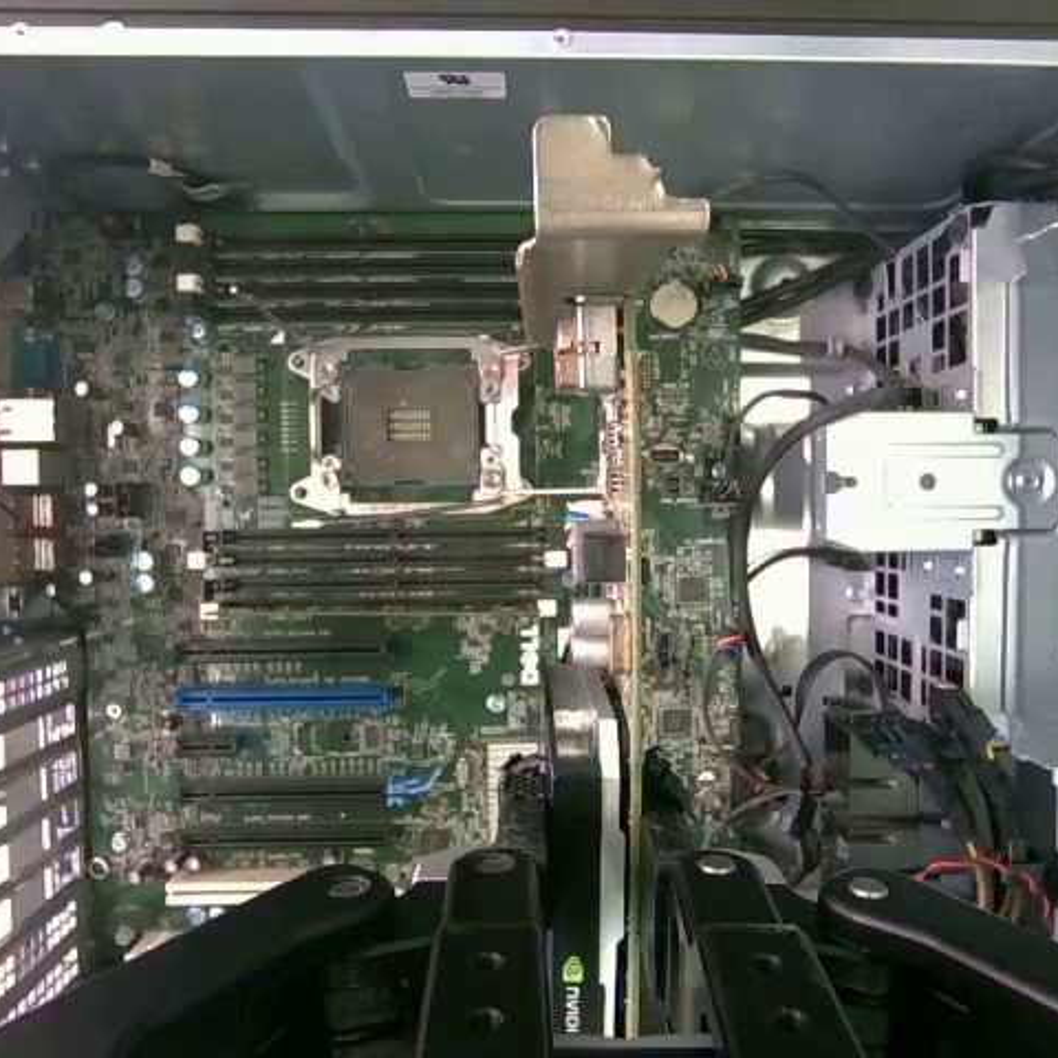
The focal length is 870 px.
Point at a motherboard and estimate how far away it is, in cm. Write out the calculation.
Location: (349, 512)
Opposite edges: (52, 591), (724, 569)
Size in the image = sqrt((724 - 52)^2 + (591 - 569)^2) = 672 px
True size: about 28.9 cm
Distance from the camera = focal length * true size / size in the image = 870 * 28.9 / 672 = 37.4 cm
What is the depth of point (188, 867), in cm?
37.3
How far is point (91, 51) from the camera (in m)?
0.220
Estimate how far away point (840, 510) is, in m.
0.300
